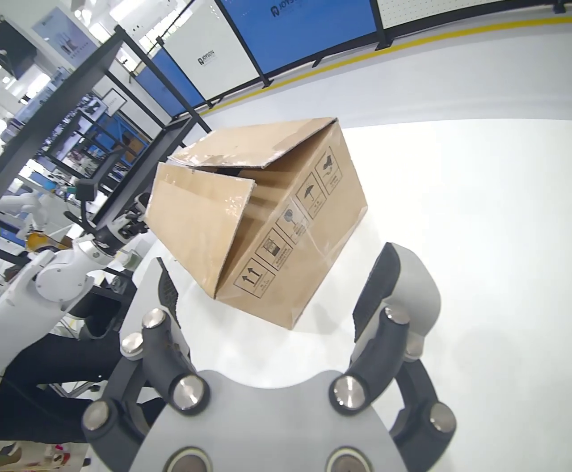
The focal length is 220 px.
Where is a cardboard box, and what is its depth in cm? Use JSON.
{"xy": [259, 238], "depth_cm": 22.0}
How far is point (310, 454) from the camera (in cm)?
4.6
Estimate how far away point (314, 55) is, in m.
2.272
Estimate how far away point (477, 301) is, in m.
0.230
